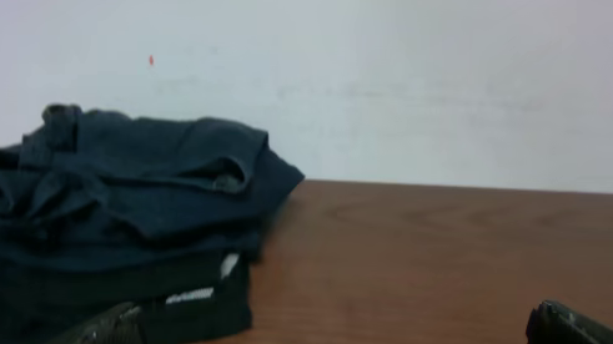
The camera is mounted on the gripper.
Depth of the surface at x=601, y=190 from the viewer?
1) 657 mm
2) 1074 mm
1) 657 mm

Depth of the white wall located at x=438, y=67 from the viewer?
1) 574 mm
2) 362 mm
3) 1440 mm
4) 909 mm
1) 574 mm

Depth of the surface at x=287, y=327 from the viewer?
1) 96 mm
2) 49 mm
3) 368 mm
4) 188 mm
3) 368 mm

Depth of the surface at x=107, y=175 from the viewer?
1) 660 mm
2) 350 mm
2) 350 mm

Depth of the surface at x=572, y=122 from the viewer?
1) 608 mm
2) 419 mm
1) 608 mm

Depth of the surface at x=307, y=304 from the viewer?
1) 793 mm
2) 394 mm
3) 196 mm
2) 394 mm

